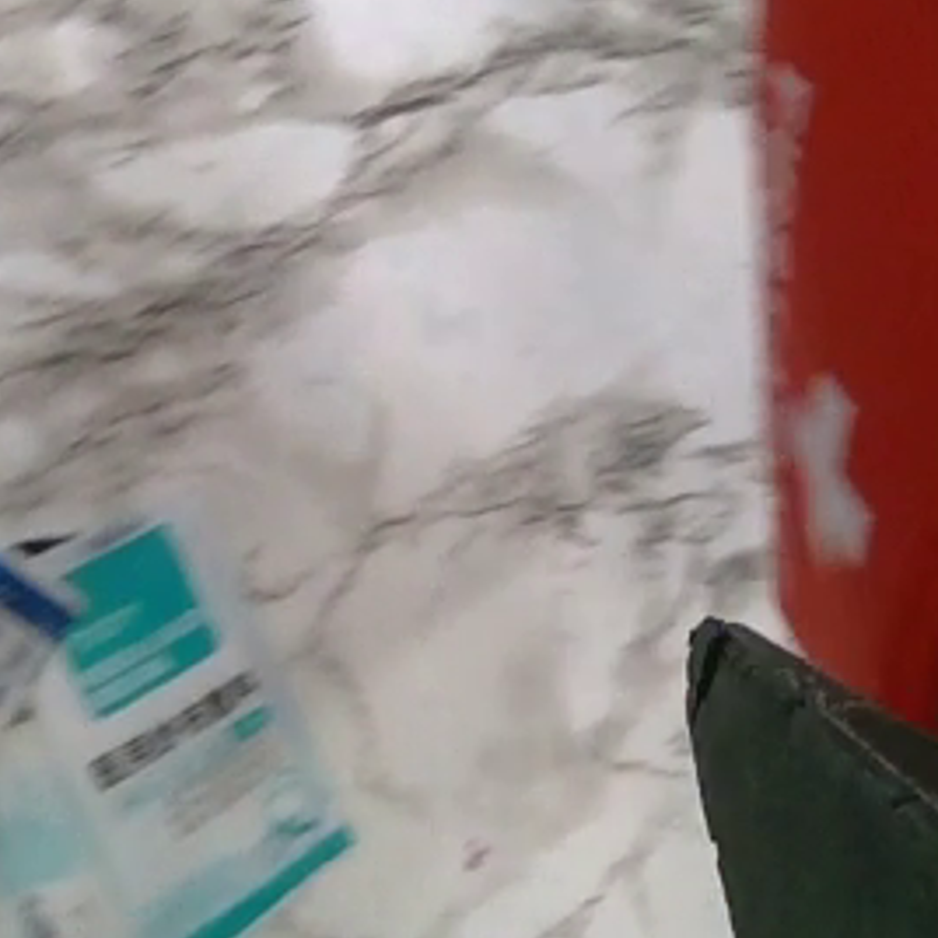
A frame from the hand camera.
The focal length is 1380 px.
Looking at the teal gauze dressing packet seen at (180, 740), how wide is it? 5.5 centimetres.
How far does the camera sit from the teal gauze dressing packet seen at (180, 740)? 30.5 centimetres.
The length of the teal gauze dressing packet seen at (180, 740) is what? 9.7 centimetres.
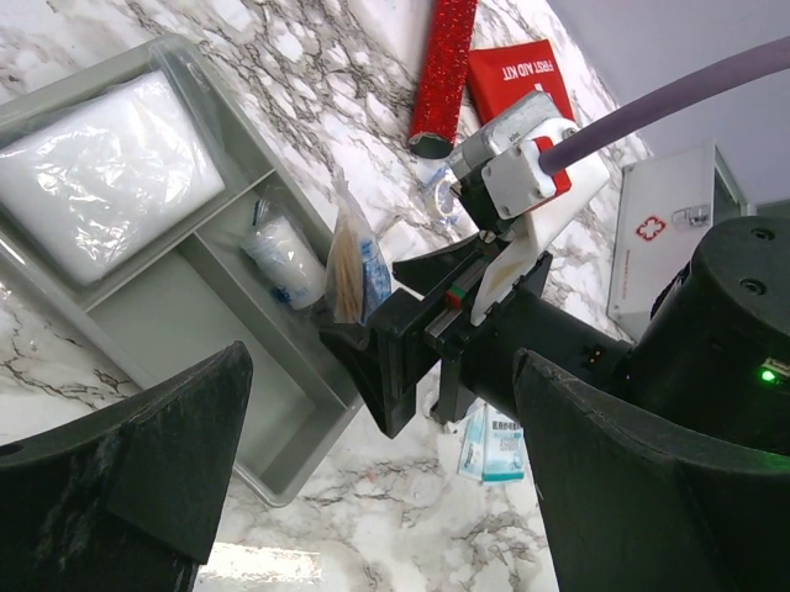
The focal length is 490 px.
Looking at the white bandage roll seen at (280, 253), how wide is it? 3.1 centimetres.
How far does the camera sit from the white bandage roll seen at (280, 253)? 29.2 centimetres.
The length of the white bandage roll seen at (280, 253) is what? 5.6 centimetres.
